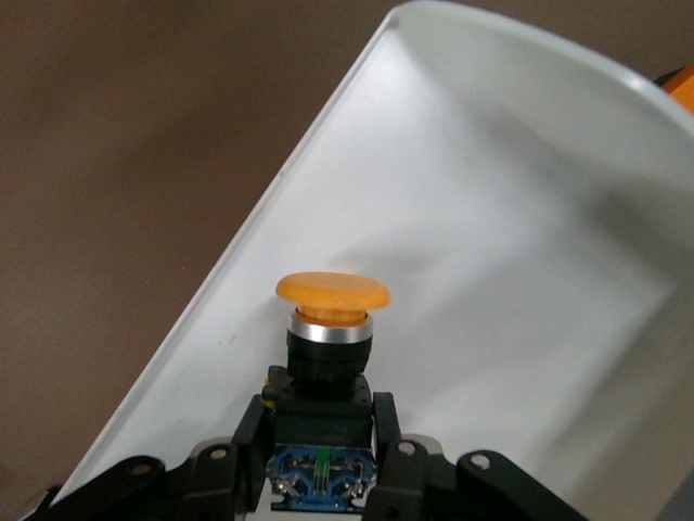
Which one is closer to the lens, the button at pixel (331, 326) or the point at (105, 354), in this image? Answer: The button at pixel (331, 326).
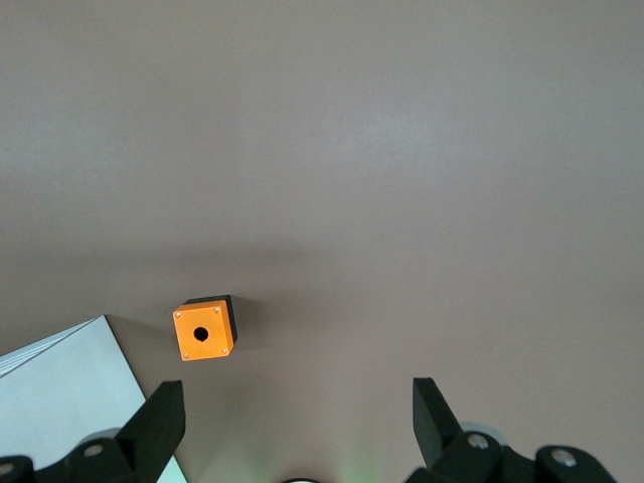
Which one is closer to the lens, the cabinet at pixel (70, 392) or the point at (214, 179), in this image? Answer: The cabinet at pixel (70, 392).
